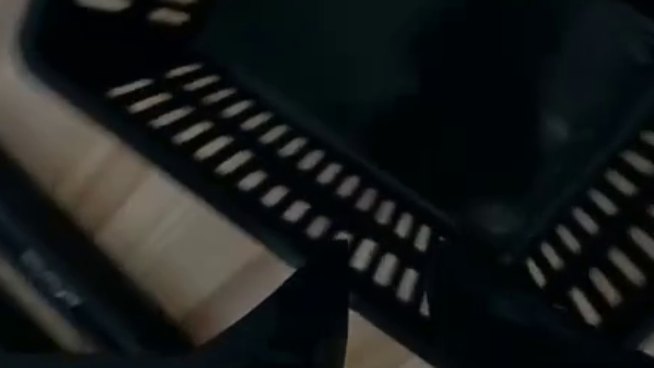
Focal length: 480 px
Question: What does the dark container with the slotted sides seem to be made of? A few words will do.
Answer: Dark plastic

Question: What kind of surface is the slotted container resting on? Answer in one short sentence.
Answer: It is on a light brown surface that looks like wood.

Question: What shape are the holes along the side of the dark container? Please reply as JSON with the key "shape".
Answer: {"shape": "elongated slots"}

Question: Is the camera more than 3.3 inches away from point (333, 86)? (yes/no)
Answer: yes

